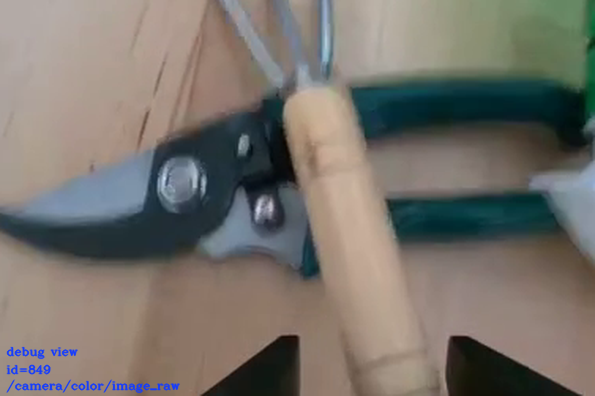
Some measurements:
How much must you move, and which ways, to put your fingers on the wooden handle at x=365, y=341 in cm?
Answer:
left 0.4; up 1.1; back 1.0
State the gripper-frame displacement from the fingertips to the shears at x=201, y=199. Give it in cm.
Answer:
left 4.3; up 2.9; forward 3.0
